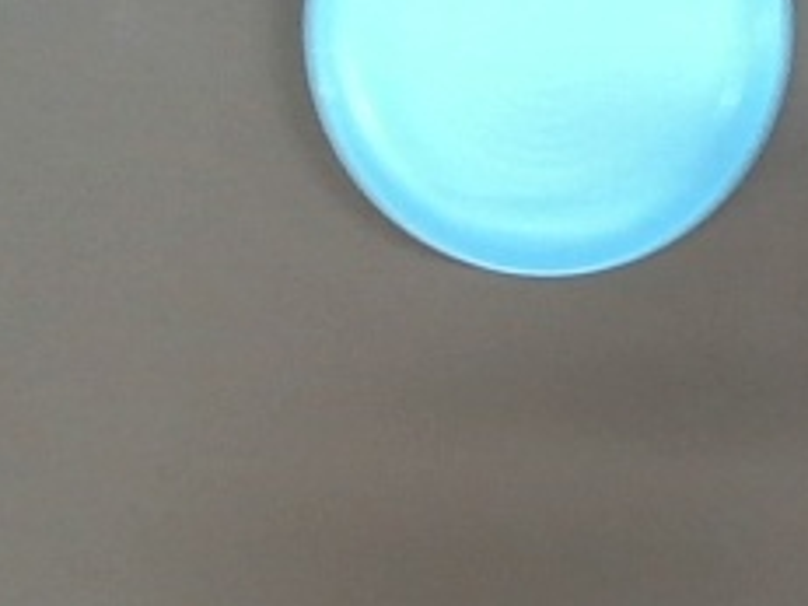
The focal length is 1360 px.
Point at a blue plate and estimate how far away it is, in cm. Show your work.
Pixel: (547, 26)
Endpoints: (306, 28), (788, 28)
Span in the image = 788 - 306 = 482 px
Real span ≈ 18.8 cm
Depth = focal length * real span / span in the image = 1360 * 18.8 / 482 = 53.0 cm
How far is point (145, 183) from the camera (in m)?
0.527
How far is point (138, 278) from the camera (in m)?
0.538
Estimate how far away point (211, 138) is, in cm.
52.6
